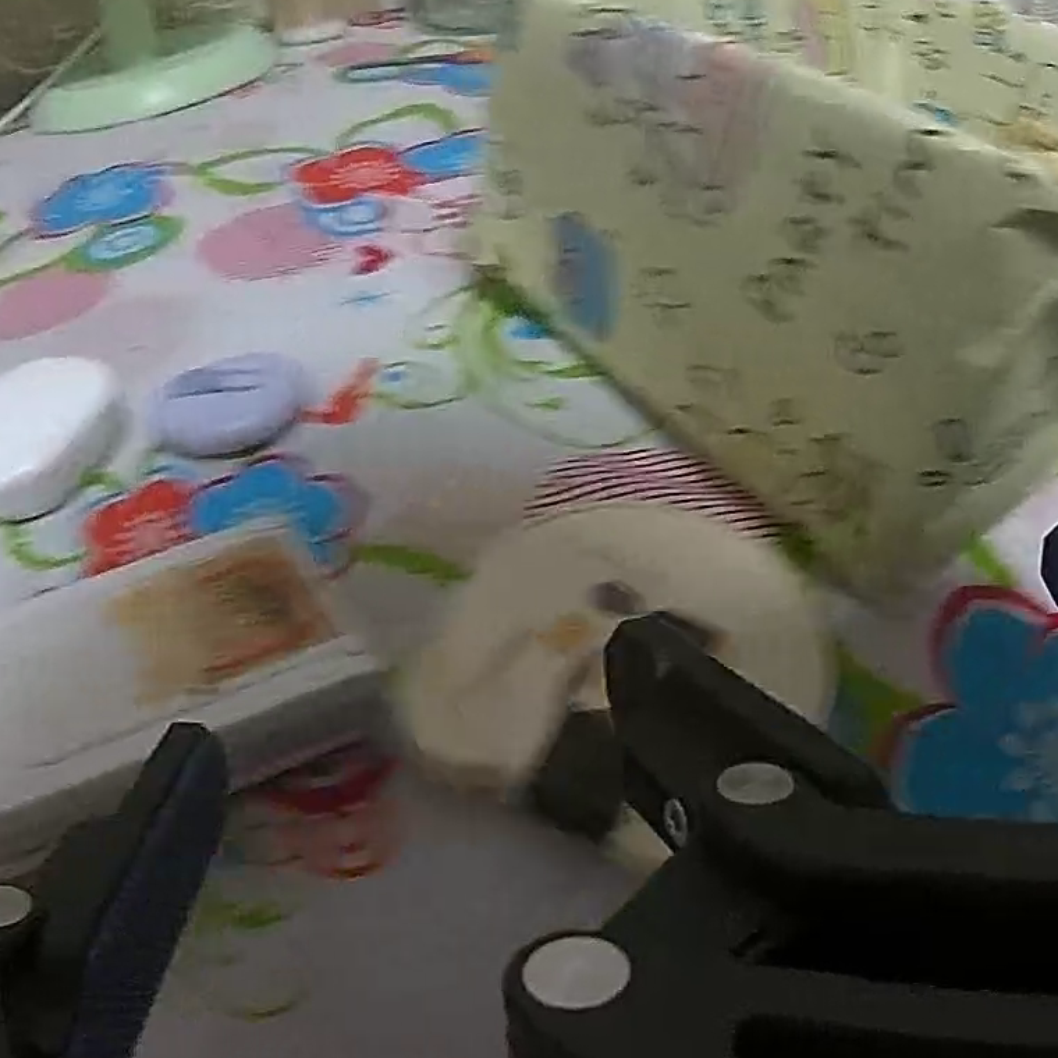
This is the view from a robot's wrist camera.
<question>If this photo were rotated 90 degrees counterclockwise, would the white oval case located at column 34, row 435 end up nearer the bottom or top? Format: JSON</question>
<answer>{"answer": "bottom"}</answer>
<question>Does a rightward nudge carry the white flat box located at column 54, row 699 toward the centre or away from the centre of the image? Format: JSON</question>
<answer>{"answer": "toward the centre"}</answer>
